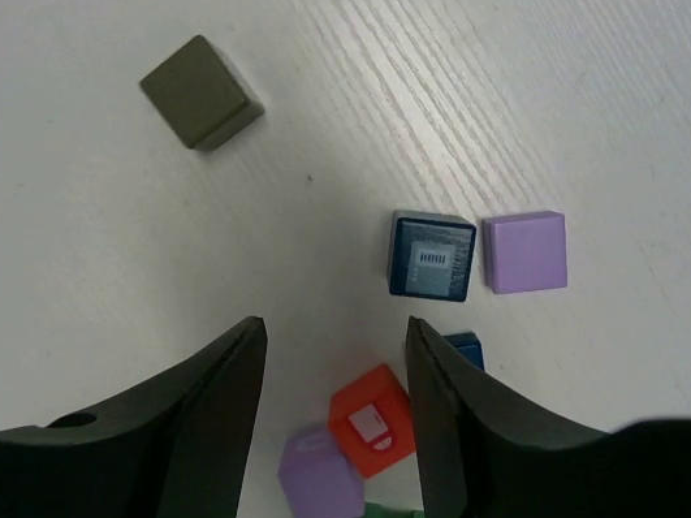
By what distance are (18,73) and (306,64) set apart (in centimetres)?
11.8

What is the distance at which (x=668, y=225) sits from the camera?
210 mm

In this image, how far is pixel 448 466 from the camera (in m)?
0.084

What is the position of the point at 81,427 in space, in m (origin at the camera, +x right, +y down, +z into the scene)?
(-0.036, 0.023, 0.070)

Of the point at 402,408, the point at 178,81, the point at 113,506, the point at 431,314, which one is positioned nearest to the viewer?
the point at 113,506

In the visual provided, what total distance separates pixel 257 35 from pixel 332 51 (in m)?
0.031

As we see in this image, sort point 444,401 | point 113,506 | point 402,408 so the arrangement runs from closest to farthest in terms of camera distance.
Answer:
point 113,506 < point 444,401 < point 402,408

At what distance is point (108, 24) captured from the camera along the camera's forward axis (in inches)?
8.12

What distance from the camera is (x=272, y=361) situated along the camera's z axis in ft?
0.751

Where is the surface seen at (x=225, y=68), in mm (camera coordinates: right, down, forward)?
(-42, -66, 180)

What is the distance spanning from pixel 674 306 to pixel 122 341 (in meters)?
0.244

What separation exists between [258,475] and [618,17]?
0.250 meters

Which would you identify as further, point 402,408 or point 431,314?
point 431,314

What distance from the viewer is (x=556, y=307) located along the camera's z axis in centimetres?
21.8

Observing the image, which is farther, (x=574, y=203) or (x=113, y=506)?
(x=574, y=203)

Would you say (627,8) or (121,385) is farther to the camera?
(121,385)

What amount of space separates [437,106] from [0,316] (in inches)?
8.41

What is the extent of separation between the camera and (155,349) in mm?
230

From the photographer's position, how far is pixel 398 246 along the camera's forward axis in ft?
0.615

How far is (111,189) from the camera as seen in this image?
0.218 metres

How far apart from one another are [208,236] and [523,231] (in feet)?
0.427

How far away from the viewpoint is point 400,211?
0.204m

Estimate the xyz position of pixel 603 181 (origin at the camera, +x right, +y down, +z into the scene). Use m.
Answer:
(0.106, -0.032, 0.208)
